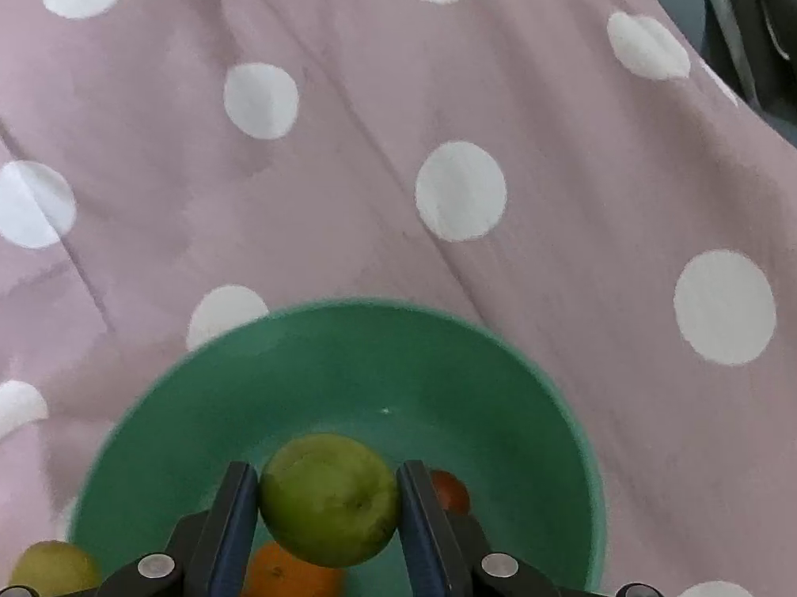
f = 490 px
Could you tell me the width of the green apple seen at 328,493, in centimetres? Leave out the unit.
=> 3.4
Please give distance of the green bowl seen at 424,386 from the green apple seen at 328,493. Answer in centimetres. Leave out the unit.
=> 13.6
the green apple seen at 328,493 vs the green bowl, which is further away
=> green bowl
